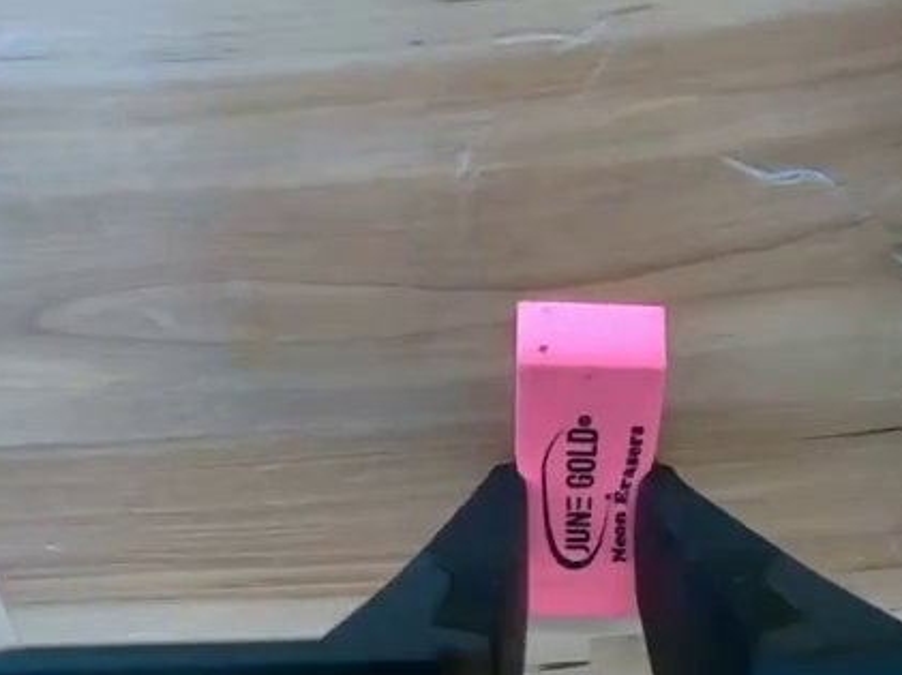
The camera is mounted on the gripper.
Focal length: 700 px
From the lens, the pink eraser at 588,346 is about 9.2 centimeters away.
